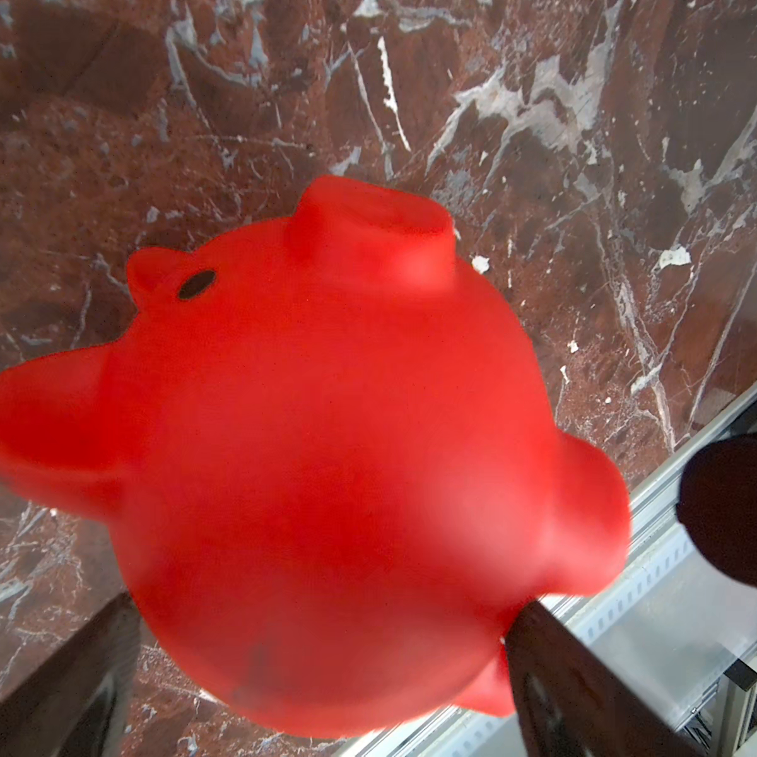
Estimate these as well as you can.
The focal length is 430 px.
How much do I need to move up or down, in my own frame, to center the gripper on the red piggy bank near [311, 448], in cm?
4.8 centimeters up
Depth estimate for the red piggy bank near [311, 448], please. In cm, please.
Approx. 6.8 centimeters
